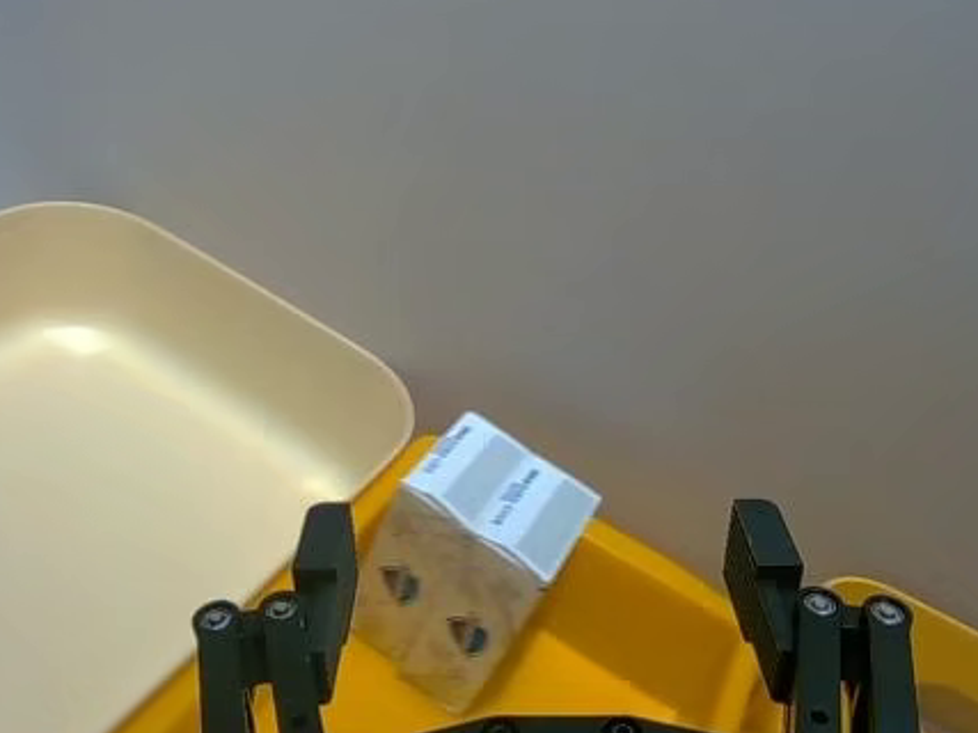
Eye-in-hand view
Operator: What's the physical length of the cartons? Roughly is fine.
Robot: 0.11 metres
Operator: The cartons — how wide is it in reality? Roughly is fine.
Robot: 0.07 metres
